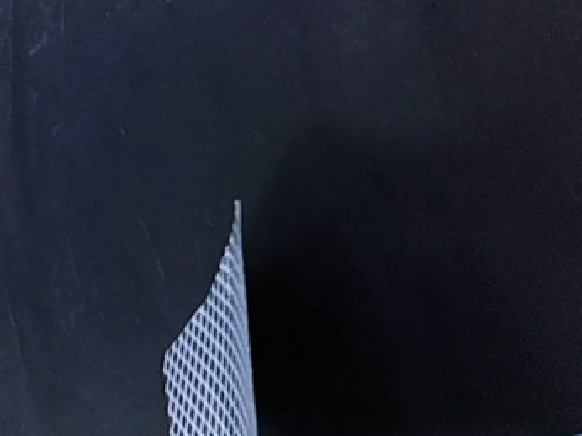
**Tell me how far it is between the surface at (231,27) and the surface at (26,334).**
Approximately 13.2 cm.

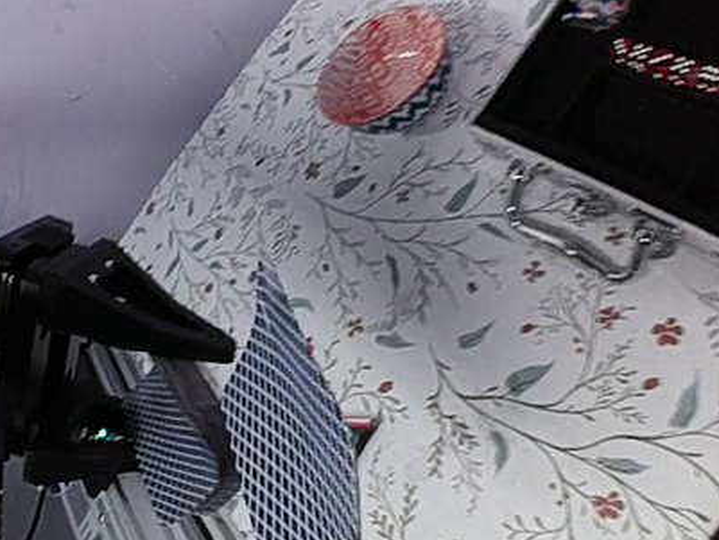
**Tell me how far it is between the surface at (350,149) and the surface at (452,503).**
Approximately 30.1 cm.

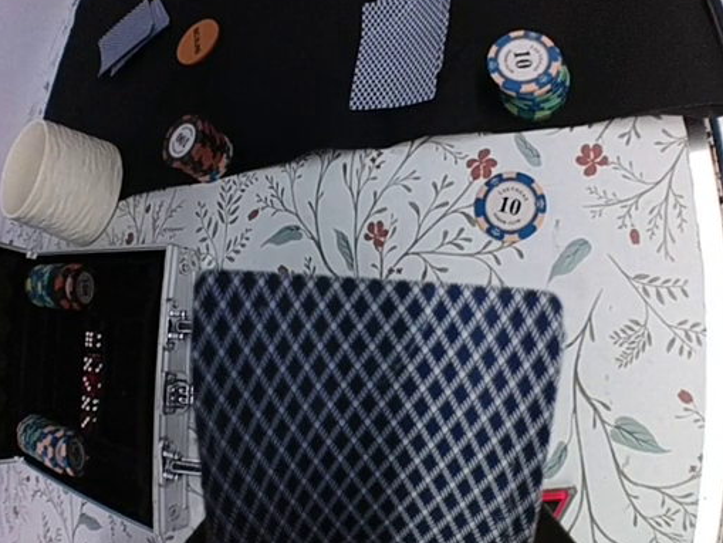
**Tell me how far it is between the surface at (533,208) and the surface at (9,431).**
Approximately 47.7 cm.

